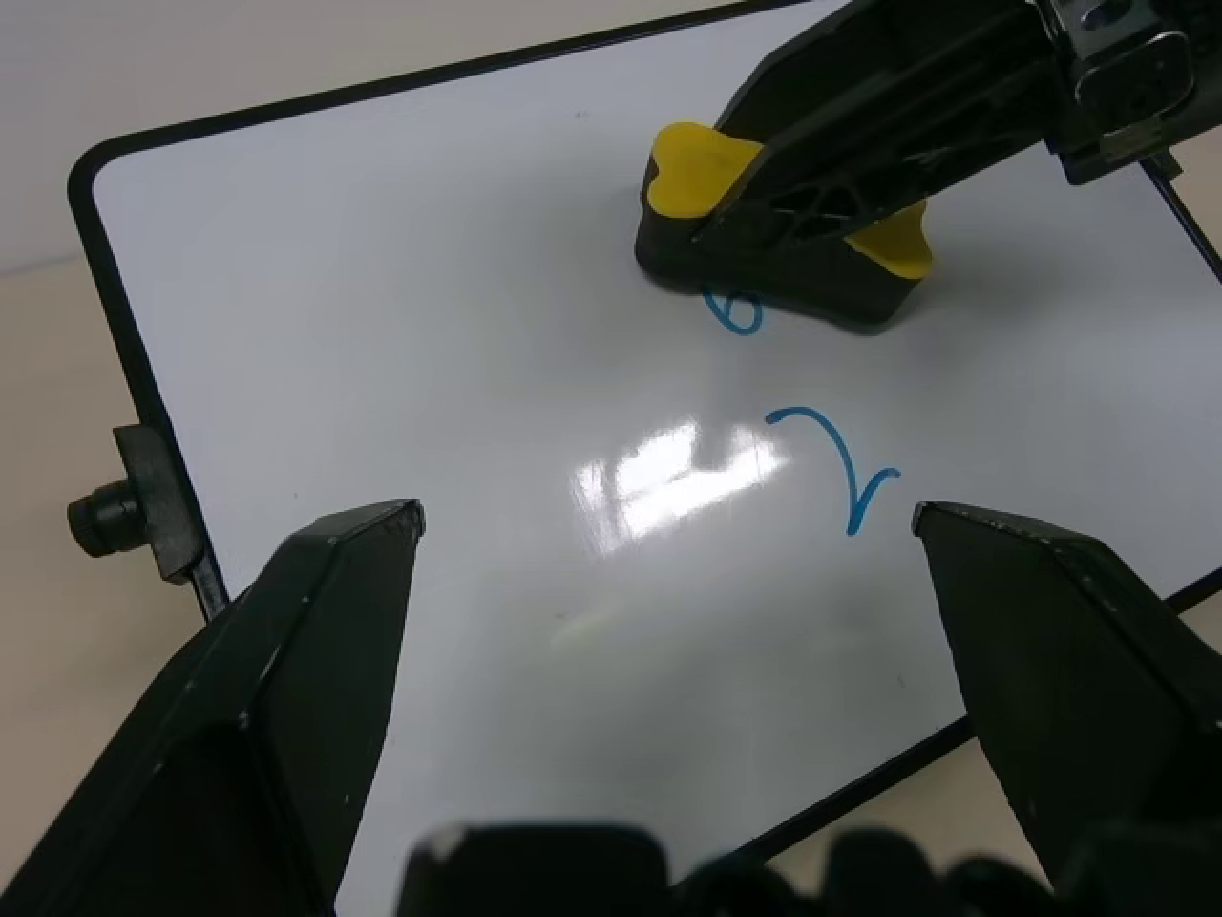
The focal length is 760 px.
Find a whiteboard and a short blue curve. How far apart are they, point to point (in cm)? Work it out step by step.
Whiteboard: at (392, 300), depth: about 17.2 cm
Short blue curve: at (860, 505), depth: about 17.3 cm
Difference across the image: about 11.7 cm
Depth difference = 17.3 - 17.2 = 0.1 cm
Straight-line distance = sqrt(difference across the image^2 + depth difference^2) = sqrt(11.7^2 + 0.1^2) = 11.7 cm
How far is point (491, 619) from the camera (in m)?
0.154
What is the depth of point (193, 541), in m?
0.148
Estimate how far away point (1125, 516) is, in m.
0.182
